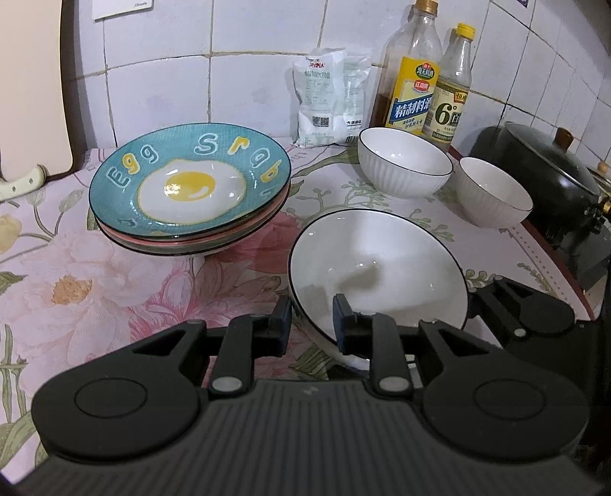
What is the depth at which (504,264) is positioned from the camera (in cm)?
27.7

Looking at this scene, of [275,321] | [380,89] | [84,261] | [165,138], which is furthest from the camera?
[380,89]

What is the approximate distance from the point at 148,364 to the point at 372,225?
17.9cm

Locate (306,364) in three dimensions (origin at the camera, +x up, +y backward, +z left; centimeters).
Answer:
(-8.6, -17.6, 0.1)

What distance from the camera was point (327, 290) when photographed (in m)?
0.199

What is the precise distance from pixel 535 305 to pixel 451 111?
0.370 m

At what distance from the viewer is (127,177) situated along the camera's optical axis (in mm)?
252

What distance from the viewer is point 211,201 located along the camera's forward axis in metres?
0.253

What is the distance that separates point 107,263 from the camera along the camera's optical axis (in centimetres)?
20.7

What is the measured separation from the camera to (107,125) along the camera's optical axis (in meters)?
0.319

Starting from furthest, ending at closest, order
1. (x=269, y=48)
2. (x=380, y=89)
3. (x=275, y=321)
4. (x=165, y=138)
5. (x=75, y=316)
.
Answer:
(x=380, y=89) > (x=269, y=48) > (x=165, y=138) > (x=75, y=316) > (x=275, y=321)

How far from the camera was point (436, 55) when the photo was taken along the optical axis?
328 mm

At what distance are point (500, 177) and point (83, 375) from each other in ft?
1.510

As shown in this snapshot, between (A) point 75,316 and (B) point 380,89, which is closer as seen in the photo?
(A) point 75,316

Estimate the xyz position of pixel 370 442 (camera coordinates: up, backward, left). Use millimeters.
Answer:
(-39, -42, -12)

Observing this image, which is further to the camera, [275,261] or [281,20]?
[281,20]

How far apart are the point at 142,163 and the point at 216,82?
0.158 metres

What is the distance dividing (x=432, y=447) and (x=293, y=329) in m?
0.160

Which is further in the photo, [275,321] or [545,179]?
[545,179]

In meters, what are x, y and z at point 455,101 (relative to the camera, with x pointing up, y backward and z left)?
(0.221, -0.382, -0.242)

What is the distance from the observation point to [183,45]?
0.932 feet

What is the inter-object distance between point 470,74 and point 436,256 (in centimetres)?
37.6

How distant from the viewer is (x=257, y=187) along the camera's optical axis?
272 mm
